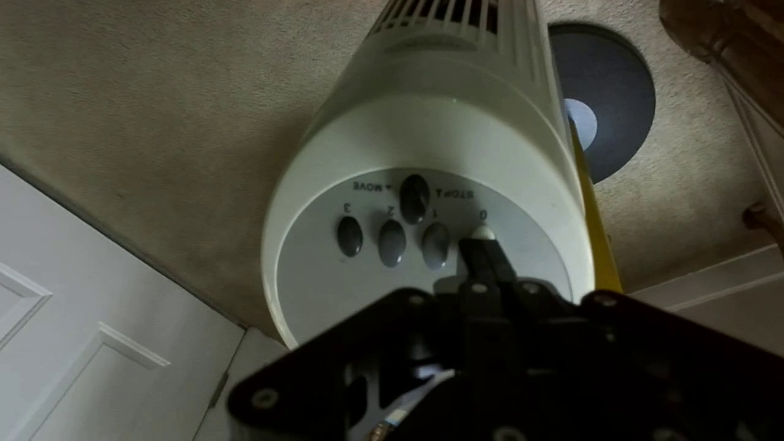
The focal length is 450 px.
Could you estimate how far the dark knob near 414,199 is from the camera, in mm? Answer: 162 millimetres
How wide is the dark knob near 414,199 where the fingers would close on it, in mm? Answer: 11 millimetres
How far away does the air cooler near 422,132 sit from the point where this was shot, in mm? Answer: 158 millimetres
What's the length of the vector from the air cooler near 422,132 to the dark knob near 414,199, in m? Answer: 0.024 metres
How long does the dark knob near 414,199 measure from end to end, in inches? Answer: 0.7 inches
